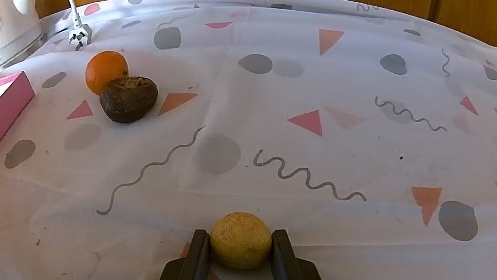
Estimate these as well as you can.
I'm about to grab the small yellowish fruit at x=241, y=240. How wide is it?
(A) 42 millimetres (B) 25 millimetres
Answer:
(B) 25 millimetres
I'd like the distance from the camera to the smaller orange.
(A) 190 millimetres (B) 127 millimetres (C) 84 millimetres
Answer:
(A) 190 millimetres
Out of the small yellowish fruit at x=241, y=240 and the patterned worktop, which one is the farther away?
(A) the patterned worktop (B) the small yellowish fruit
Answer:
(A) the patterned worktop
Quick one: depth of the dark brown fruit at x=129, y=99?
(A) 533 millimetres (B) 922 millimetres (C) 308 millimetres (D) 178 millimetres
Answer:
(D) 178 millimetres
